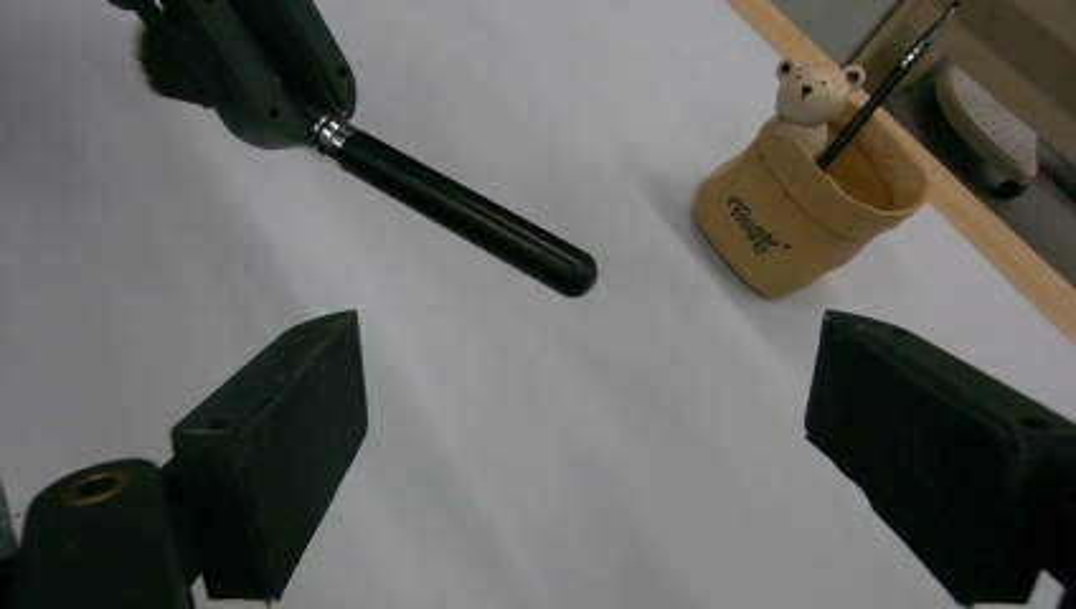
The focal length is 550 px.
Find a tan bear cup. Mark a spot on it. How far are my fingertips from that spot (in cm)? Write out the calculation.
Where the fingertips would meet: pixel (580, 336), depth ≈ 11.2 cm
Tan bear cup: pixel (790, 219), depth ≈ 25.5 cm
Ahead = object depth − fingertip depth = 25.5 − 11.2 = 14.3 cm
Right of the fingertips ≈ 10.9 cm
Down from the fingertips ≈ -4.6 cm
Distance = √(ahead² + right² + down²) = √(14.3² + 10.9² + (-4.6)²) = 18.6 cm
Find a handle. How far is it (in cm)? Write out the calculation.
Position in the image: (427, 191)
Edges: (319, 131), (592, 283)
Apparent size = √((592 − 319)² + (283 − 131)²) = 312 px
Actual size ≈ 8.3 cm
Distance from the camera = focal length × actual size / apparent size = 550 × 8.3 / 312 = 14.6 cm
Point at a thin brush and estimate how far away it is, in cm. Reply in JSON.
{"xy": [925, 41], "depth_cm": 25.4}
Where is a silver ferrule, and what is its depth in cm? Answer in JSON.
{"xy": [333, 130], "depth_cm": 14.7}
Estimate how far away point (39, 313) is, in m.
0.20
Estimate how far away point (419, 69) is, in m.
0.32
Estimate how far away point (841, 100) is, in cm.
22.9
